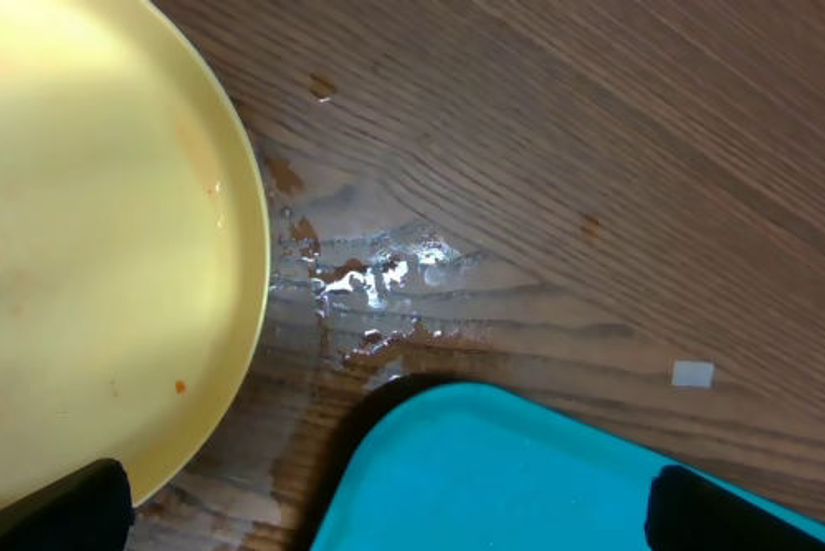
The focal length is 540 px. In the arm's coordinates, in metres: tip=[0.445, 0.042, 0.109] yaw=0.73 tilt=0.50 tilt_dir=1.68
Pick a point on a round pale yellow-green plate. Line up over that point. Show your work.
Round pale yellow-green plate: at (65, 237)
Going straight down, the gripper lands at: (294, 372)
Error right in the picture ~ -0.075 m
Error up in the picture ~ 0.048 m
Picture right, in the arm's axes = (cos(yaw), sin(yaw)) = (cos(0.73), sin(0.73)) = (0.745, 0.667)
Picture up, in the arm's axes = (-sin(yaw), cos(yaw)) = (-0.667, 0.745)
Move = error right * picture right + error up * picture up = -0.075 * (0.745, 0.667) + 0.048 * (-0.667, 0.745) = (-0.088, -0.014) m
Goal = tip + move = (0.445, 0.042) + (-0.088, -0.014) = (0.357, 0.028) m
Length of the move = sqrt((-0.088)**2 + (-0.014)**2) = 0.089 m
Lined up to begin with (within 0.02 m)? 0.089 >= 0.02, so no
